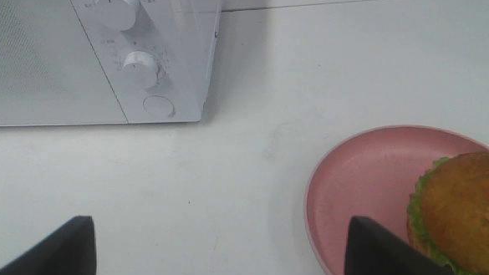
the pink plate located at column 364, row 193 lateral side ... right
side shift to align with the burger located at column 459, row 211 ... right 17.5cm
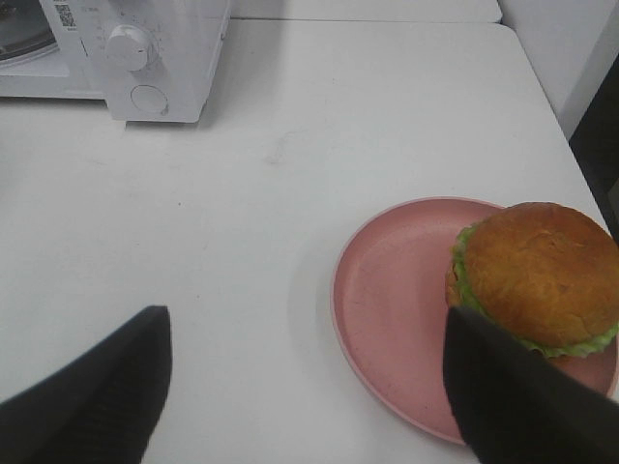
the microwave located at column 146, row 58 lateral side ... left
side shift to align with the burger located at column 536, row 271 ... right 13.3cm
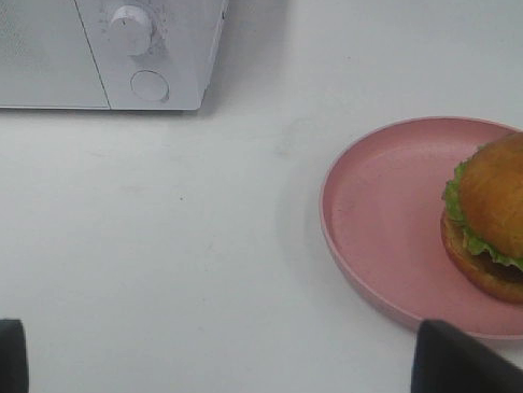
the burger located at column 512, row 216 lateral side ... right
